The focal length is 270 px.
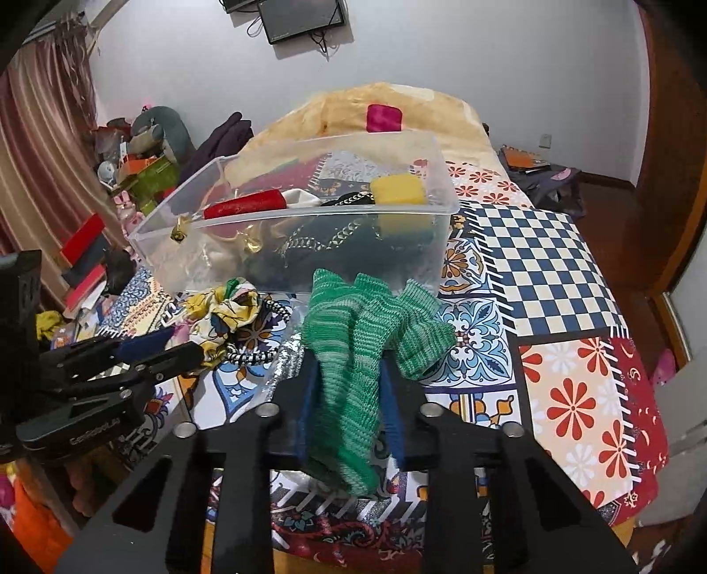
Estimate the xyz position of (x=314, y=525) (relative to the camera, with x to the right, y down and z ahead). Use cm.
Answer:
(-1.5, 11.2, 9.5)

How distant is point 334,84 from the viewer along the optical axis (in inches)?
44.25

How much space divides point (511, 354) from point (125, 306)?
375mm

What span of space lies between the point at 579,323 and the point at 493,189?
287mm

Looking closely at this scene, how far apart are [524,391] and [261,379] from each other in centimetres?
16.1

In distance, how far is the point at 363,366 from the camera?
11.1cm

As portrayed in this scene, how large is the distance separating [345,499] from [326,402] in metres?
0.06

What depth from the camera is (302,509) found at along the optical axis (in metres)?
0.10

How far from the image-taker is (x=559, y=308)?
15.6cm

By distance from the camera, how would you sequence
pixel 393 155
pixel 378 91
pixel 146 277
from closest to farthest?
pixel 393 155 < pixel 146 277 < pixel 378 91

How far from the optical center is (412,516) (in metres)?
0.09

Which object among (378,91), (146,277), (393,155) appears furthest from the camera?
(378,91)

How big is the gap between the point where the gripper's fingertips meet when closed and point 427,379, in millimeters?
50

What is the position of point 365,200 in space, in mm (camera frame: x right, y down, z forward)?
(18, -81, 230)

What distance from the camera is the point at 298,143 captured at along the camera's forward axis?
0.26 metres

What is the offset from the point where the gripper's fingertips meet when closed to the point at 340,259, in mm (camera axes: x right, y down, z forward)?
(-4, -57, 37)

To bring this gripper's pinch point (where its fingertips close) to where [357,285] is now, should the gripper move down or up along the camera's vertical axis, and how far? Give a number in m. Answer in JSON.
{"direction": "up", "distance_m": 0.040}

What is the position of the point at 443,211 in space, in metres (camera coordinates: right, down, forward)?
(0.049, -0.040, 0.125)

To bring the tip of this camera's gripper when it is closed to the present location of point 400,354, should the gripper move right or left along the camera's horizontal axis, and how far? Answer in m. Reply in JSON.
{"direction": "right", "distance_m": 0.024}

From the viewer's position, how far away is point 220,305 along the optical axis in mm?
173

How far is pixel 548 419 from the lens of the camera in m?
0.11

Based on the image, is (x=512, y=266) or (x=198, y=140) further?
(x=198, y=140)

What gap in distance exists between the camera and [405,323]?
126mm

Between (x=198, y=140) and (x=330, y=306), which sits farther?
(x=198, y=140)

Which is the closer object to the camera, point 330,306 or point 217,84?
point 330,306

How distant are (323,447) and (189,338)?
13.0 cm

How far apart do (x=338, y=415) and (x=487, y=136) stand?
0.73 meters
